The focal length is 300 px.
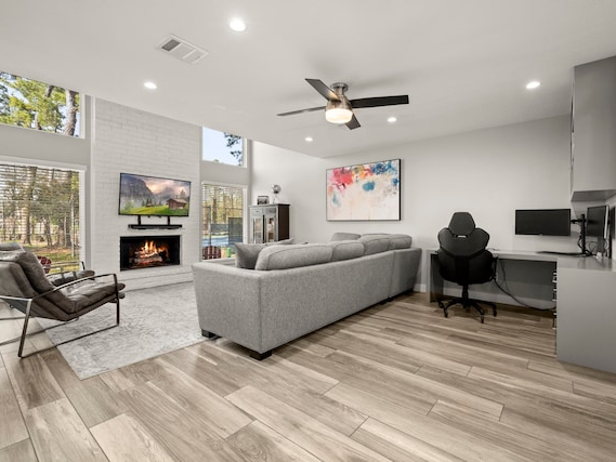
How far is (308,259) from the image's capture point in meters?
2.76

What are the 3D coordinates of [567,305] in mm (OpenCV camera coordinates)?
(2005, 575, 2248)

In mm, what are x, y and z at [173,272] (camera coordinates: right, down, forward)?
(-2533, 781, 5786)

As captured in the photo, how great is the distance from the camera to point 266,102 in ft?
11.5

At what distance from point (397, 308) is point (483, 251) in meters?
1.24

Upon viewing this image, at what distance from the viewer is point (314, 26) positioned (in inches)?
85.3

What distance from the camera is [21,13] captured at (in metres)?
2.07

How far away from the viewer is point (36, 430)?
162cm

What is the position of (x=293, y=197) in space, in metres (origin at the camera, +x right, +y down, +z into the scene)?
(-0.30, -0.75, 6.71)

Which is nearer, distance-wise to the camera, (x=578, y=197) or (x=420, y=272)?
(x=578, y=197)

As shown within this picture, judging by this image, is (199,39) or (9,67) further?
(9,67)

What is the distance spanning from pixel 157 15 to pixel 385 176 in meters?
3.98

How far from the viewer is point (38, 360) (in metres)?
2.44

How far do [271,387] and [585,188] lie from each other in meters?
3.02

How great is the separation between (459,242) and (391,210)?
1844mm

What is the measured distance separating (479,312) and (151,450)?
3.65 m

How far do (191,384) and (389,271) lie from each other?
2.71 metres

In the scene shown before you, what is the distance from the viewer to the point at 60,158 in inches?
182

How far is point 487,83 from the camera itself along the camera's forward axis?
2944 mm

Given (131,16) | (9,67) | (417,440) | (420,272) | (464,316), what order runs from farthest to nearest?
(420,272)
(464,316)
(9,67)
(131,16)
(417,440)

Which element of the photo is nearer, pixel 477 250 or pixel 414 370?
pixel 414 370

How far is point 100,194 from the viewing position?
16.2ft

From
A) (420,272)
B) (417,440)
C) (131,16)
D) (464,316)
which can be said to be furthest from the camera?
(420,272)
